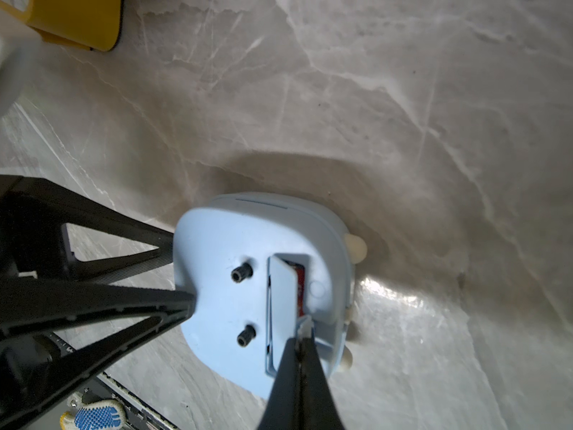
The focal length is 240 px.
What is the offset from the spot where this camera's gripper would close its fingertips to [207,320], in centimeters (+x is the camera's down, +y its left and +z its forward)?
(0.1, 4.6, 3.3)

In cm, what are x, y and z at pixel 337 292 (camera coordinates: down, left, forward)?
(2.9, -2.1, 9.6)

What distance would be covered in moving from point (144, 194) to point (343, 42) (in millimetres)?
168

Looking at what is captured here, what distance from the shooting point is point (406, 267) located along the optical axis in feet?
0.375

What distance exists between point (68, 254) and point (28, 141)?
7.88 inches

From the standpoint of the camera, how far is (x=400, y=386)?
0.129 meters

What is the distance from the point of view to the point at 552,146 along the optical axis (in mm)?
83

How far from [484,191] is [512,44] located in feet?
0.161

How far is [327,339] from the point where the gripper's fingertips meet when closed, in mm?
13

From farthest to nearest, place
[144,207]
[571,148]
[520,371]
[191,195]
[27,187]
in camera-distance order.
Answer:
1. [144,207]
2. [191,195]
3. [27,187]
4. [520,371]
5. [571,148]

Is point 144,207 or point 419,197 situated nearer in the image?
point 419,197

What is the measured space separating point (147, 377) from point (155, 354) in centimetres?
3.9

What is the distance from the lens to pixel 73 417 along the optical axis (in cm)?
34.1

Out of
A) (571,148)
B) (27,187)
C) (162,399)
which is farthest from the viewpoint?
(162,399)

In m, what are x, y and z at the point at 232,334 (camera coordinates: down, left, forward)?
(0.055, 0.027, 0.122)

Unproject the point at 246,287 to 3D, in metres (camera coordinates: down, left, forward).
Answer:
(0.031, 0.018, 0.111)

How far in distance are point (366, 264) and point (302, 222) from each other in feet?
0.153

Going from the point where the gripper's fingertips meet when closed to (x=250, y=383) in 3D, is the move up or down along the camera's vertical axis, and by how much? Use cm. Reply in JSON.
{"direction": "down", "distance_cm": 2.9}

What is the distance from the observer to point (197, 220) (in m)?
0.116

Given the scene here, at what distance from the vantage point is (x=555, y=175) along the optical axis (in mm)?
84

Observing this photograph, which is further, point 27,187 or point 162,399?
point 162,399

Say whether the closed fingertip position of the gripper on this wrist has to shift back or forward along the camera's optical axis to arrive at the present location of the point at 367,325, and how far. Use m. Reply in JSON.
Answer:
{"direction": "forward", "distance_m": 0.035}

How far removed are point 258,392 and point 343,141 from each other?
0.123m

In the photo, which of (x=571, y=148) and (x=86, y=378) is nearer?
(x=571, y=148)

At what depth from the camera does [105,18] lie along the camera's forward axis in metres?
0.155

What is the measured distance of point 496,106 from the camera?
0.287 ft

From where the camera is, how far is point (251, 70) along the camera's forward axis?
129 mm
